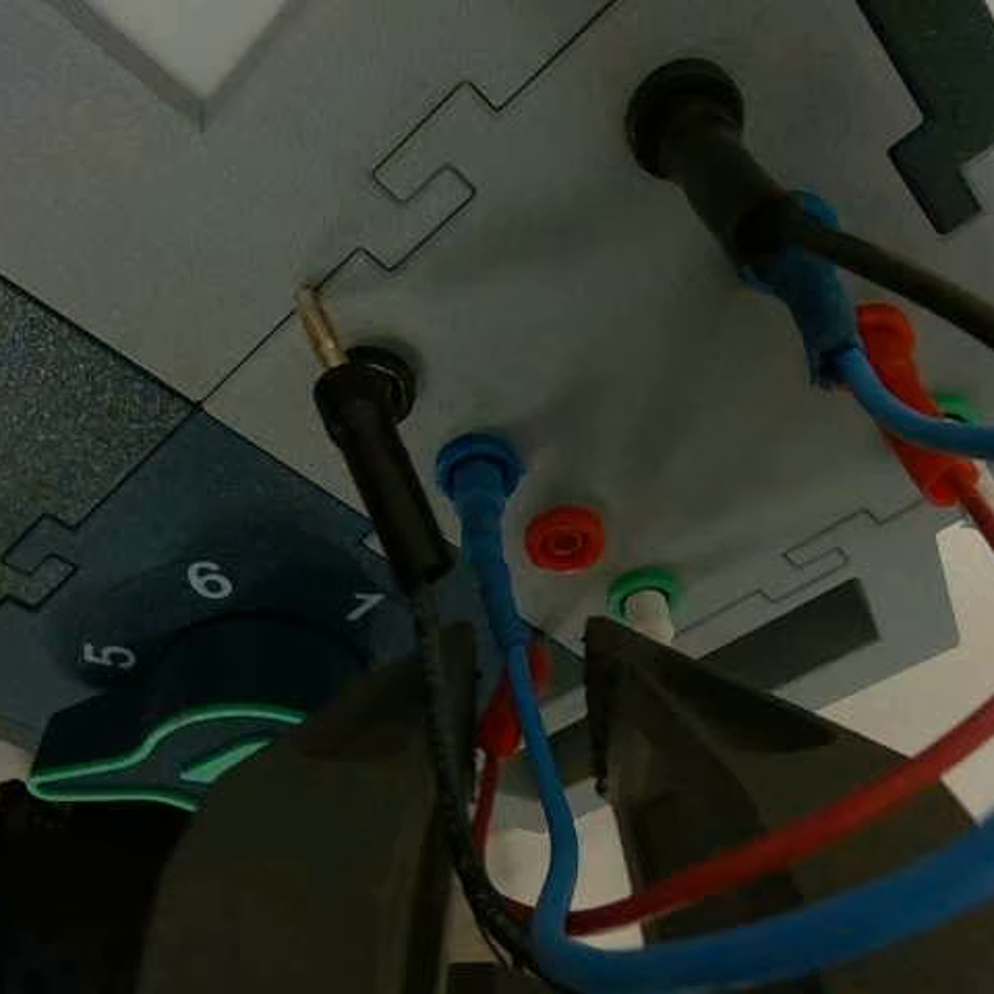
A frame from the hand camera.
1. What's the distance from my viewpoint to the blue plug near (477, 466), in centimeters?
Somewhere near 14 centimeters.
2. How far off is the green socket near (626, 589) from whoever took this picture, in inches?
It's about 6 inches away.
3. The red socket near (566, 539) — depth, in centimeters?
Depth: 15 centimeters.
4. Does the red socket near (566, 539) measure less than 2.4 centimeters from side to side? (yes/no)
yes
